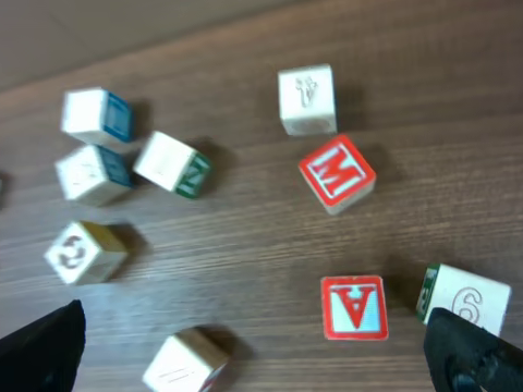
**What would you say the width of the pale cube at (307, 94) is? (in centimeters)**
3.1cm

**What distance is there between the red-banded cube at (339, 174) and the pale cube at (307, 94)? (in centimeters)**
5.2cm

